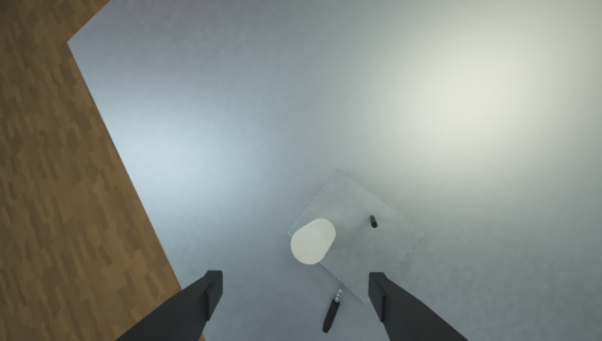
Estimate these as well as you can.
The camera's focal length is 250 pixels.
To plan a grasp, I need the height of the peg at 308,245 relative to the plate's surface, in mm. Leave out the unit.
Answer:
61
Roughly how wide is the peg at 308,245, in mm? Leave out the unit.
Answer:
29
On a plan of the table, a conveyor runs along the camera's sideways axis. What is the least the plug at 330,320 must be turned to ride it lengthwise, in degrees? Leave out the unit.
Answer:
68
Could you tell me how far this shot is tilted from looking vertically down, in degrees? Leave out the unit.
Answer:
15
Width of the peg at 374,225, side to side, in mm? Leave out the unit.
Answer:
5
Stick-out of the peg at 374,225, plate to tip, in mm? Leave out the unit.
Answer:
54
